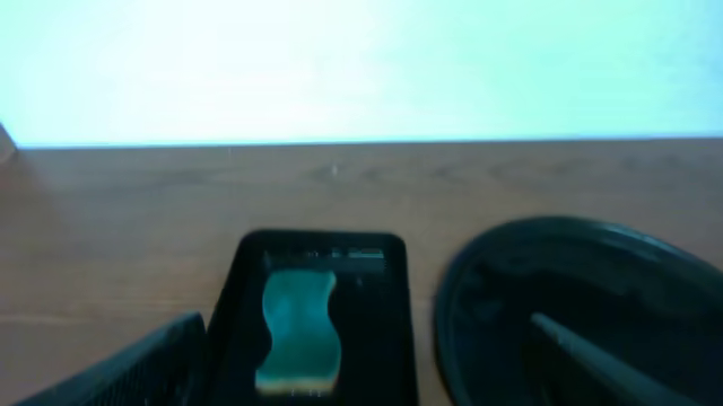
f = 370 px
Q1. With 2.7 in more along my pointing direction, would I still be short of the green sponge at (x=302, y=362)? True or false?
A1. True

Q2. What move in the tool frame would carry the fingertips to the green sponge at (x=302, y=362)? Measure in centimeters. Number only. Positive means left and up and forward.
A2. (5.3, -19.2, 15.4)

